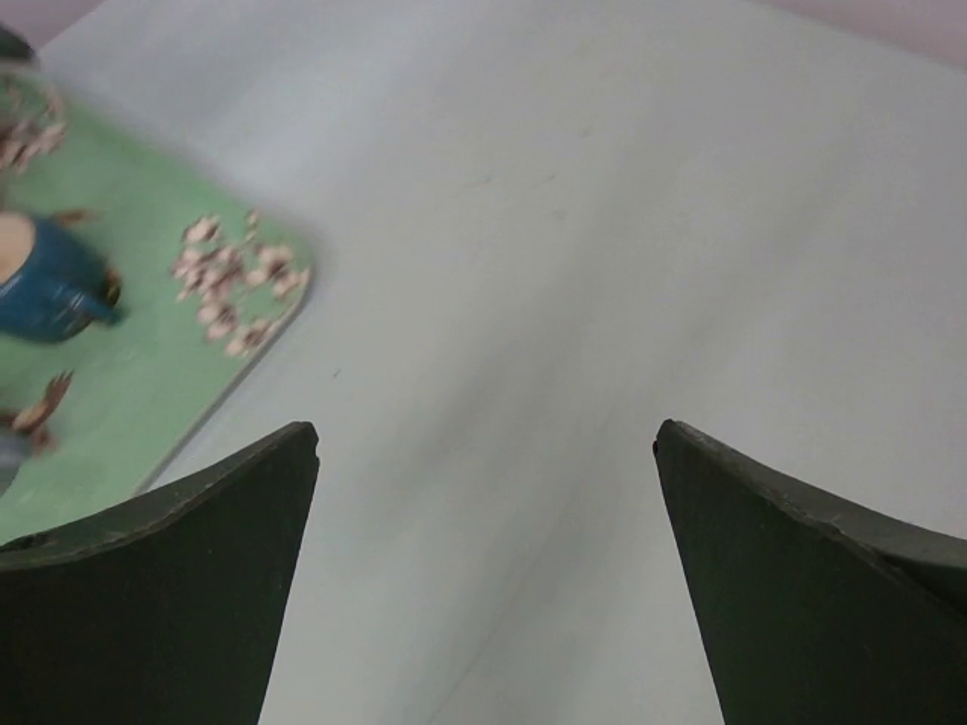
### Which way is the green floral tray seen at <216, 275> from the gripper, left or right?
Left

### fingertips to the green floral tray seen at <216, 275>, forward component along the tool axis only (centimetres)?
24.3 cm

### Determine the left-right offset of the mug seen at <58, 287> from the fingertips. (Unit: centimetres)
Left 28.9 cm

